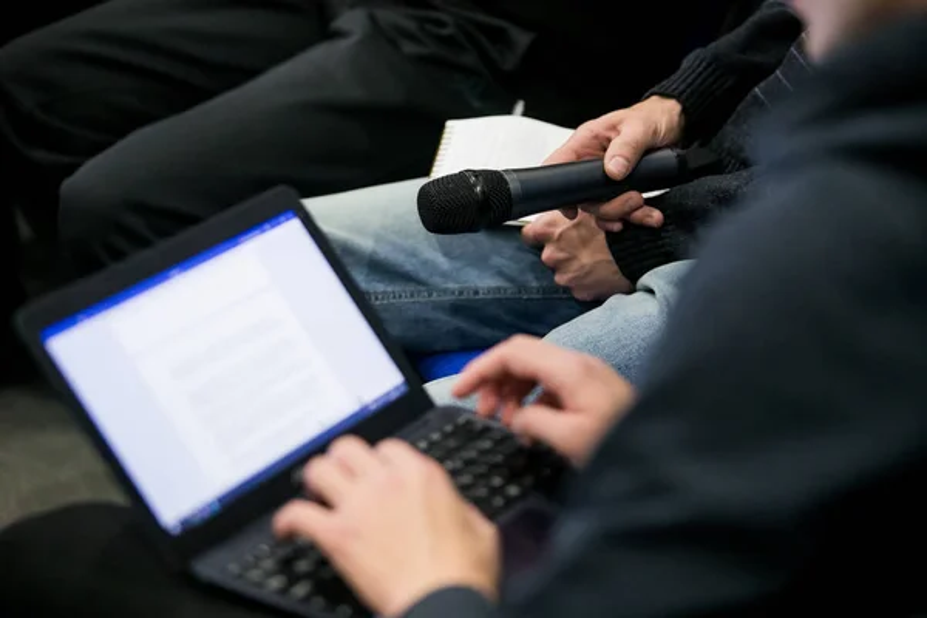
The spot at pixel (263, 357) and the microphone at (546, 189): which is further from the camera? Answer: the microphone at (546, 189)
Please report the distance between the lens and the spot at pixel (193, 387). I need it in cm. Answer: 108.8 cm
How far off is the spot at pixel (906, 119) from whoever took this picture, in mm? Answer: 829 mm
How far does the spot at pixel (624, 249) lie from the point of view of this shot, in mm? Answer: 1475 mm
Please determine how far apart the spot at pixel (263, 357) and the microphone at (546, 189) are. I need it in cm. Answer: 33.2 cm
